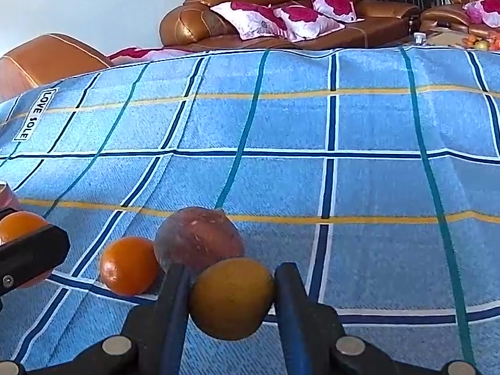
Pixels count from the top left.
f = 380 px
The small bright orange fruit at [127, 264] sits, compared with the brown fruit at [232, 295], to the left in the photo.
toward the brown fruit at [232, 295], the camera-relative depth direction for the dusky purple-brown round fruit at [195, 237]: closer
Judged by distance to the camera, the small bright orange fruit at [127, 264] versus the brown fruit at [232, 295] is farther.
